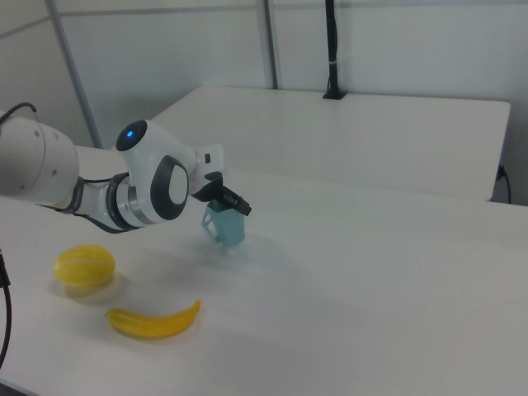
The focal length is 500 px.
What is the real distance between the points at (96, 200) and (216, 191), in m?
0.244
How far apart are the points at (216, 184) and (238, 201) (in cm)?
6.0
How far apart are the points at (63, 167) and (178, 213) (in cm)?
25.2
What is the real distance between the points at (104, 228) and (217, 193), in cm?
23.3
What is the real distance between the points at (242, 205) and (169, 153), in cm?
22.5
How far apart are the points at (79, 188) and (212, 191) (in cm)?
26.7
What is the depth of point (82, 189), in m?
0.839
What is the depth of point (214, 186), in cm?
100.6
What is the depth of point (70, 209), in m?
0.819
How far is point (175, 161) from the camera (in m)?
0.883
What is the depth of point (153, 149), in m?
0.856
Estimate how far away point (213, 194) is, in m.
1.012
